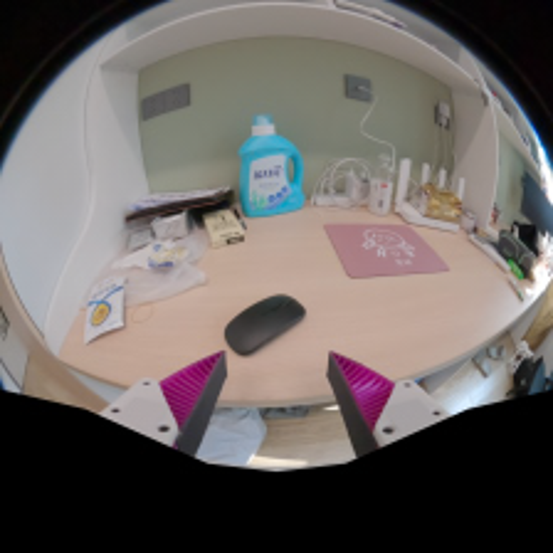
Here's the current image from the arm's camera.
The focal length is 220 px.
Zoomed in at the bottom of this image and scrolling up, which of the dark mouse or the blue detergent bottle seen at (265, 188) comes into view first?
The dark mouse.
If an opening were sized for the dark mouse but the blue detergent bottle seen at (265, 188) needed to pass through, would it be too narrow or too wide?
Too narrow.
